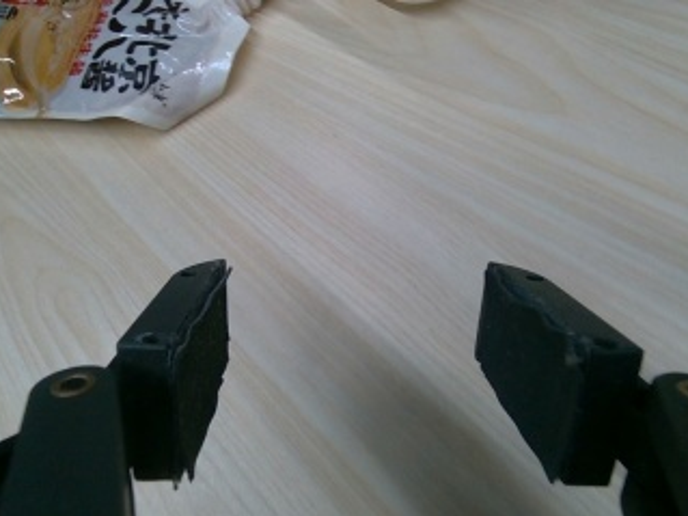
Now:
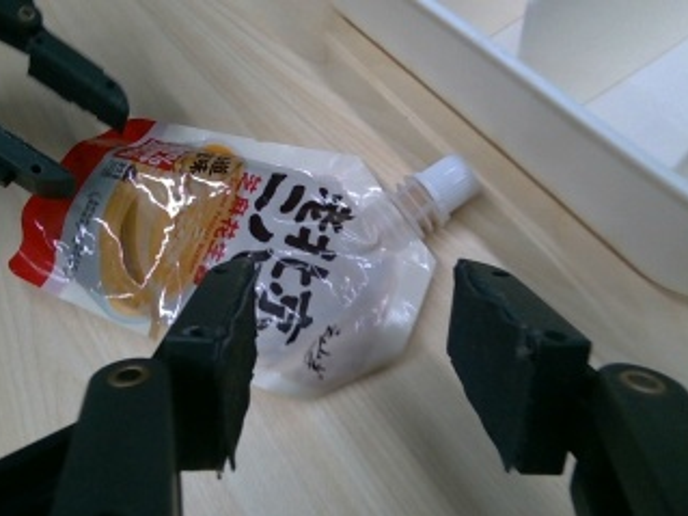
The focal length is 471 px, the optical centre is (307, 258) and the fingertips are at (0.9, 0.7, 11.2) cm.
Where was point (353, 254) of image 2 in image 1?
[189, 32]
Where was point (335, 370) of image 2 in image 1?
[175, 98]
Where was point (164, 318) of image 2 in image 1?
[49, 106]
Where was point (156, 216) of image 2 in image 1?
[37, 40]
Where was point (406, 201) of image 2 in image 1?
out of view
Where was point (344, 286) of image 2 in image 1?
[181, 52]
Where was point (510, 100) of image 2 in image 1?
out of view
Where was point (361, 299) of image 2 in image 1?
[195, 56]
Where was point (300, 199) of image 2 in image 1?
[149, 6]
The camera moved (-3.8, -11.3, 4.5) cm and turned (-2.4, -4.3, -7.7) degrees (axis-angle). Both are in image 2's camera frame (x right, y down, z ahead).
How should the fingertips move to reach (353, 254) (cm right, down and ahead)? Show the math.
Same point in image 1: (189, 32)
Lens distortion: small
With the camera's turn undone = (189, 32) rotated by (2.4, 4.3, 7.7) degrees = (256, -1)
Parallax in y = -1 − 254 = -255 px
Pixels from centre = -1 − 258 = -259 px
Depth = (focal length × move down − pixels from centre × move ahead) / parallax = (471 × (-11.3) − (-259) × 4.5) / (-255) = (-5322.3 − (-1165.5)) / (-255) = -4156.8 / (-255) = 16.3 cm
Right of the camera = (x − centre x) × depth / focal length = (353 − 307) × 16.3 / 471 = 1.6 cm
Down from the camera = (y − centre y) × depth / focal length = (254 − 258) × 16.3 / 471 = -0.1 cm
Offset = (right, down, depth) − fingertips = (1.6, -0.1, 16.3) − (0.9, 0.7, 11.2) = (0.7, -0.8, 5.1) cm
Would closing now pinch that exact spot? no
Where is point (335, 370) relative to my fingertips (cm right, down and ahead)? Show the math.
Same point in image 1: (175, 98)
Lens distortion: small
With the camera's turn undone = (175, 98) rotated by (2.4, 4.3, 7.7) degrees = (234, 65)
Parallax in y = 65 − 370 = -305 px
Pixels from centre = 65 − 258 = -193 px
Depth = (focal length × move down − pixels from centre × move ahead) / parallax = (471 × (-11.3) − (-193) × 4.5) / (-305) = (-5322.3 − (-868.5)) / (-305) = -4453.8 / (-305) = 14.6 cm
Right of the camera = (x − centre x) × depth / focal length = (335 − 307) × 14.6 / 471 = 0.9 cm
Down from the camera = (y − centre y) × depth / focal length = (370 − 258) × 14.6 / 471 = 3.5 cm
Offset = (right, down, depth) − fingertips = (0.9, 3.5, 14.6) − (0.9, 0.7, 11.2) = (0.0, 2.8, 3.4) cm
Would closing now pinch that exact spot? no
